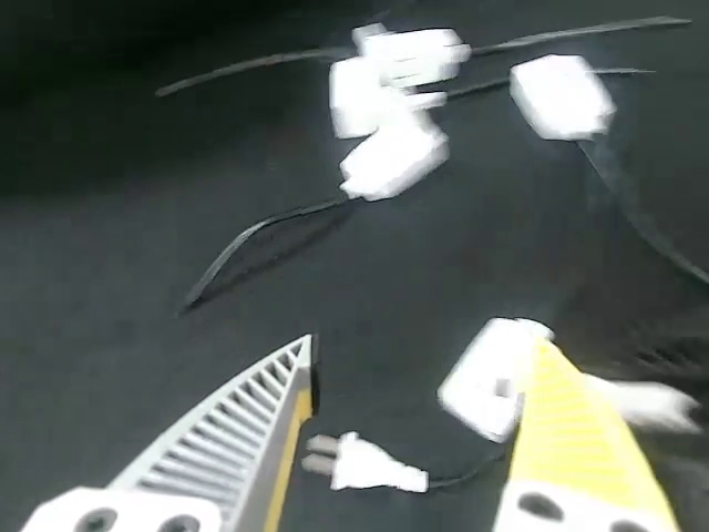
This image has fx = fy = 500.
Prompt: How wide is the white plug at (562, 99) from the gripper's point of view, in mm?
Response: 47 millimeters

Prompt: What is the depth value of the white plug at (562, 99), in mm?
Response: 284 millimeters

